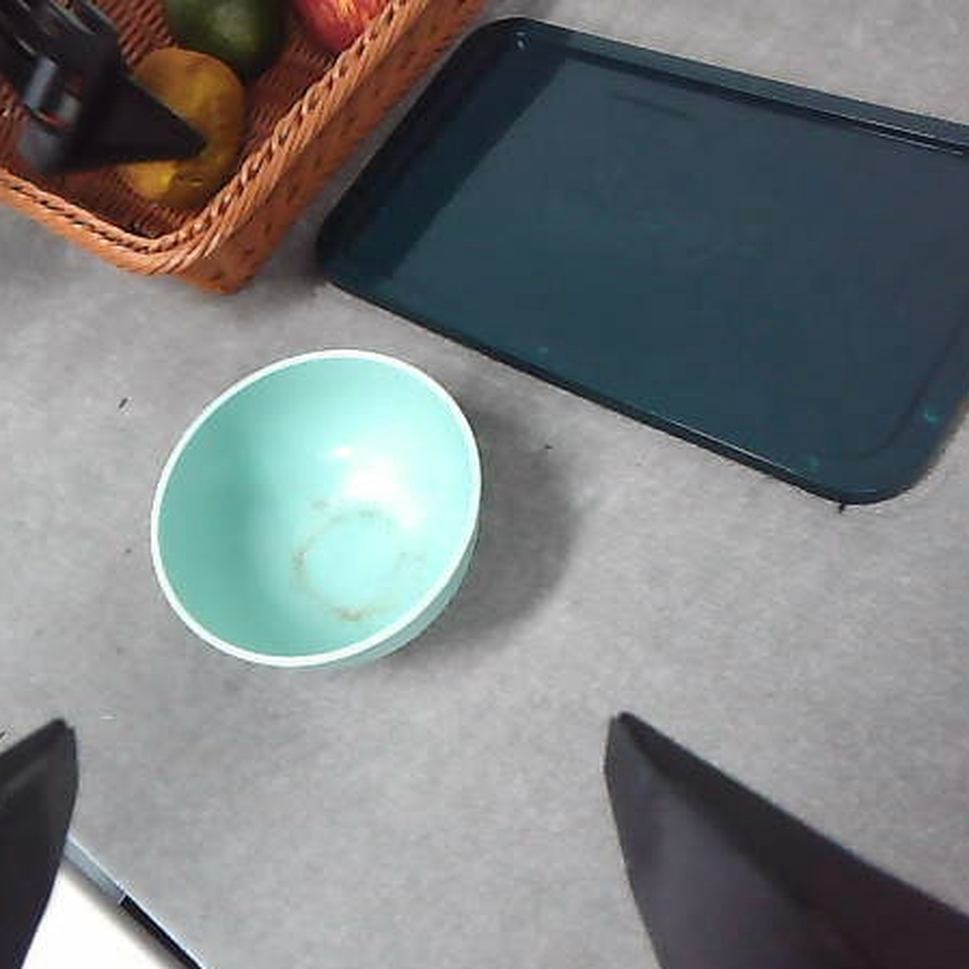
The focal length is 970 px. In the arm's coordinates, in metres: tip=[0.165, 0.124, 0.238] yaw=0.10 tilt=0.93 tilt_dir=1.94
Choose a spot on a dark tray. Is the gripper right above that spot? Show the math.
Dark tray: at (691, 247)
Where the gripper would land: (569, 940)
Error right in the picture ≈ 0.076 m
Error up in the picture ≈ 0.253 m
Picture right, in the arm's axes = (cos(yaw), sin(yaw)) = (cos(0.10), sin(0.10)) = (0.995, 0.100)
Picture up, in the arm's axes = (-sin(yaw), cos(yaw)) = (-0.100, 0.995)
Move = error right × picture right + error up × picture up = 0.076 × (0.995, 0.100) + 0.253 × (-0.100, 0.995) = (0.050, 0.259) m
New position = tip + move = (0.165, 0.124) + (0.050, 0.259) = (0.215, 0.383) m
Distance to move = √(0.050² + 0.259²) = 0.264 m
Lined up (within 0.02 m)? 0.264 ≥ 0.02, so no
